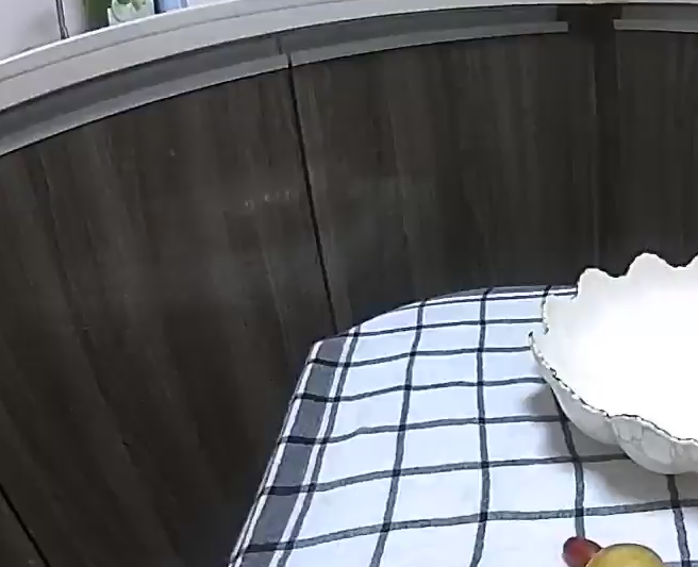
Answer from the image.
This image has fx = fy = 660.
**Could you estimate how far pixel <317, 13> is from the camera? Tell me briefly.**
I'd say 59.9 cm.

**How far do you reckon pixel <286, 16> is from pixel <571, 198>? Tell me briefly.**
Around 48.8 cm, point to point.

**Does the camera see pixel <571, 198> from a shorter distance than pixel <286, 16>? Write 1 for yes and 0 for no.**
0

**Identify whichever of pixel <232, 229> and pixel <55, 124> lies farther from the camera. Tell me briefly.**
Pixel <232, 229> is the more distant one.

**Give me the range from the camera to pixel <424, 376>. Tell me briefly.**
Depth: 54.7 cm.

